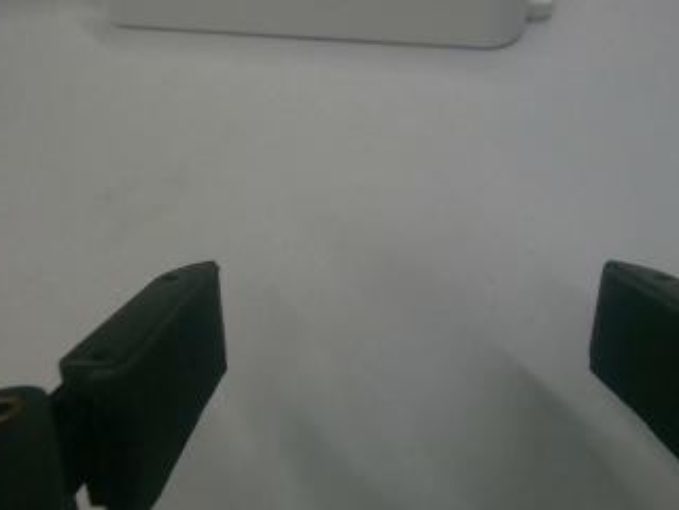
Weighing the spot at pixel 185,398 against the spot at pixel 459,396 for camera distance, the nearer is the spot at pixel 185,398.
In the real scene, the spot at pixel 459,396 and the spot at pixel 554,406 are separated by 2.3 centimeters, point to point.
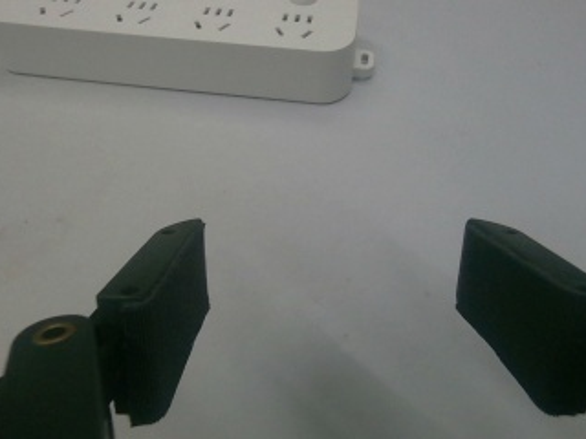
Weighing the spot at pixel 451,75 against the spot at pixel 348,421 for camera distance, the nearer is the spot at pixel 348,421.
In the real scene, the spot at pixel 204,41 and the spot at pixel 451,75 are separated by 14.3 centimeters, point to point.
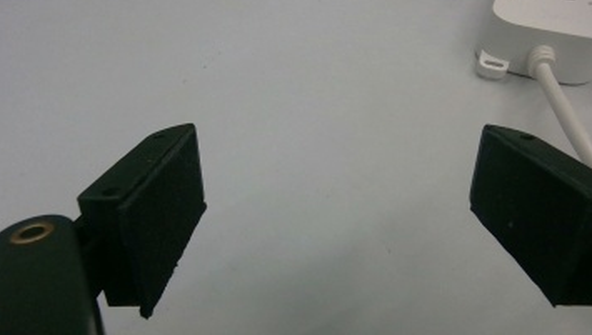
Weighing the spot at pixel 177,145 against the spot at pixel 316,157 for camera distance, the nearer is the spot at pixel 177,145.
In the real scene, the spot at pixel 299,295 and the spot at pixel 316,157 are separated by 7.3 centimeters, point to point.
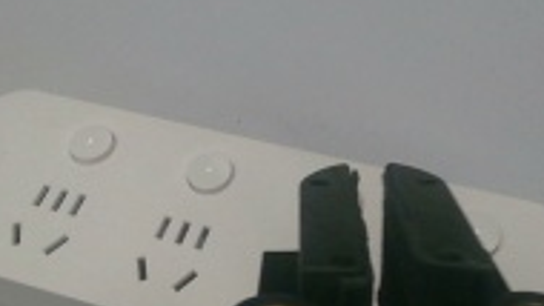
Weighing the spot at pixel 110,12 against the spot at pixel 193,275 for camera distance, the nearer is the spot at pixel 193,275.
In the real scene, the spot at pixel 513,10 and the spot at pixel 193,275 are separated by 19.4 centimeters, point to point.
